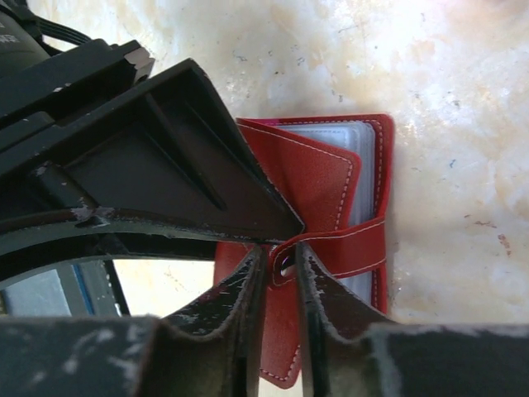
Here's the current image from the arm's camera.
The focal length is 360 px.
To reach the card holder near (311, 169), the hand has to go right.
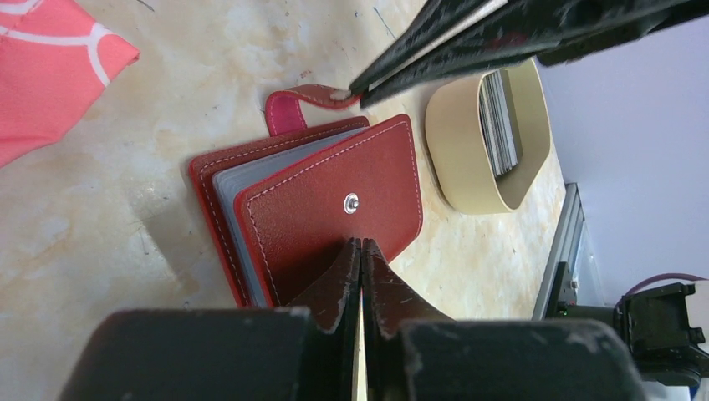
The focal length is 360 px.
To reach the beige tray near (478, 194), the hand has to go right.
